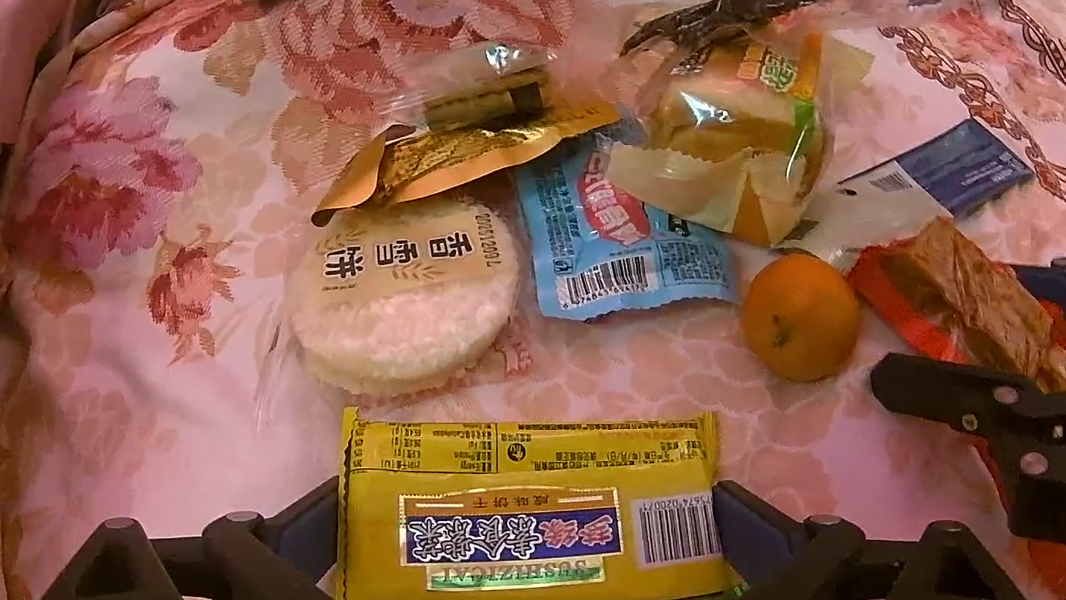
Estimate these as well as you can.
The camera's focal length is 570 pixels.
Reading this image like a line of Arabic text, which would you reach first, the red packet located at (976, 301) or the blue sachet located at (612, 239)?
the red packet
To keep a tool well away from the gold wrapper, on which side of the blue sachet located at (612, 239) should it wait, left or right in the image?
right
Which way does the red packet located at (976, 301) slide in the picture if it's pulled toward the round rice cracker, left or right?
left
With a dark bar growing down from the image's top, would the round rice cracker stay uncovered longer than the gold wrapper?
yes
